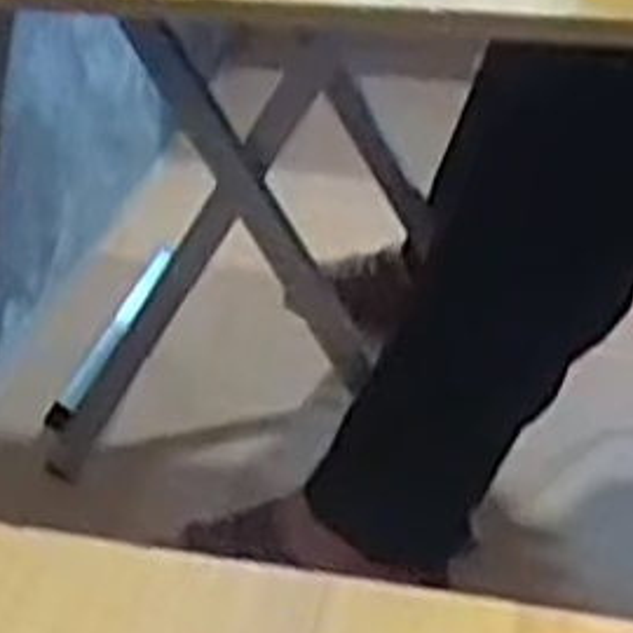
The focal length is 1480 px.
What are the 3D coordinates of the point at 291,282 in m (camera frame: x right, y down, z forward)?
(-0.019, -0.026, 1.129)

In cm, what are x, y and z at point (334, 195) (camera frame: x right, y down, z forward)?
(1.8, -13.3, 164.1)

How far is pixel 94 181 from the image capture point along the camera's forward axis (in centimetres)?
160.3

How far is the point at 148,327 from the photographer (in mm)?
1257

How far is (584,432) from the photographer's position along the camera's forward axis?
144.7 cm

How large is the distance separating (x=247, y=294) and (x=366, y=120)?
191 millimetres

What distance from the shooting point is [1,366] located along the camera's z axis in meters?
1.427

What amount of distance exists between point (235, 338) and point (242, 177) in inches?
13.53

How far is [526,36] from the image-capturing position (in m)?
0.824

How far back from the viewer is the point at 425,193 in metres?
1.358

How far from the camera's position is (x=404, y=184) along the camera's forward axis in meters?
1.371

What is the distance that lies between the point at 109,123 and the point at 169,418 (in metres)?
0.363

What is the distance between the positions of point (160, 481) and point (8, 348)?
0.810 ft

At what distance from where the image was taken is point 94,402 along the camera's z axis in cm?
127.2

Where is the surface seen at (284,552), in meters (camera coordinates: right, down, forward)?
(-0.024, 0.176, 1.105)

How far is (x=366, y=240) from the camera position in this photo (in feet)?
5.074
